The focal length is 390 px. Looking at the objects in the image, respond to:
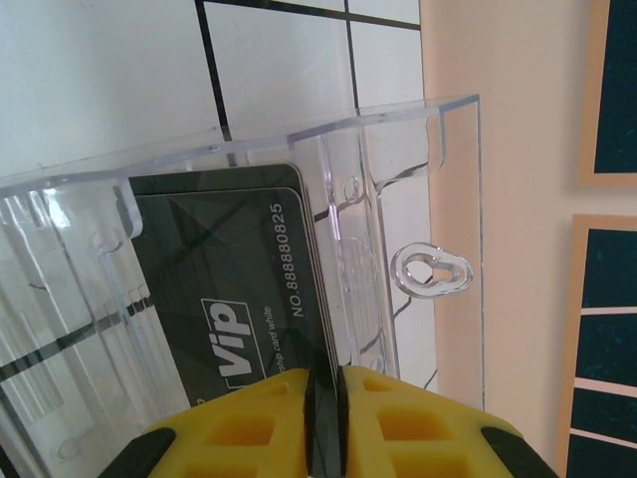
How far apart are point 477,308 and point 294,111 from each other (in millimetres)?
275

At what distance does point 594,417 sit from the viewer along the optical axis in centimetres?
34.6

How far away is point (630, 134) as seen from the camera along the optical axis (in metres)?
0.266

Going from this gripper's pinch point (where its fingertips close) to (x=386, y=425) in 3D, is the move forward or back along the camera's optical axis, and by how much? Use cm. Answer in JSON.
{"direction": "back", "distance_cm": 2.3}

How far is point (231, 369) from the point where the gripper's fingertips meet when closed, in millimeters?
28

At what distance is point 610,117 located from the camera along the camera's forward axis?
26.9 centimetres

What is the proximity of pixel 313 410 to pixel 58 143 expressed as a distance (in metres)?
0.100

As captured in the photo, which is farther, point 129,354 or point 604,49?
point 604,49

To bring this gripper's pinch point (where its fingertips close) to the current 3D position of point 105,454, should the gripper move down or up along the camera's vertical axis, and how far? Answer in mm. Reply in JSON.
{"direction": "down", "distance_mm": 34}

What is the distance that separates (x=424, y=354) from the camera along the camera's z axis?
1.143ft

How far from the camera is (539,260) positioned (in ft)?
1.070

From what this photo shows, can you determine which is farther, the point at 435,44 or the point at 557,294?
the point at 557,294

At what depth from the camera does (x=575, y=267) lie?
1.027ft

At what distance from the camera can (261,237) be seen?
0.273ft

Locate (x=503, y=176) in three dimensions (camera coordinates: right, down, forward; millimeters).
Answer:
(151, -54, 319)

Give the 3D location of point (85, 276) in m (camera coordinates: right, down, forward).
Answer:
(-0.070, 0.010, 0.117)

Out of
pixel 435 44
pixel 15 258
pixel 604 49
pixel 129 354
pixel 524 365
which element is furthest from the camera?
pixel 524 365

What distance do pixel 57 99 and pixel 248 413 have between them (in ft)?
0.329

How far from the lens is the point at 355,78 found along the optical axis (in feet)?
0.734

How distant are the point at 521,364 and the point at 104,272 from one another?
371 mm

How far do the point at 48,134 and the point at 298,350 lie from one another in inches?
3.55

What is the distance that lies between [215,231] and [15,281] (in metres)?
0.061

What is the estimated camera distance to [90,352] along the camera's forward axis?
0.120 m

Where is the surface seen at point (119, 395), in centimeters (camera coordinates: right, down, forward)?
(-6.5, 5.0, 12.8)

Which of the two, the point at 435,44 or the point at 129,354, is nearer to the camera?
the point at 129,354

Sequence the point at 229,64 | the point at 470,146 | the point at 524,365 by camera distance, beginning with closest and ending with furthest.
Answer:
the point at 229,64, the point at 470,146, the point at 524,365

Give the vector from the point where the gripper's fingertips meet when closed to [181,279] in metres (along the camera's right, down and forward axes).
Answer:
(-0.036, -0.025, 0.006)
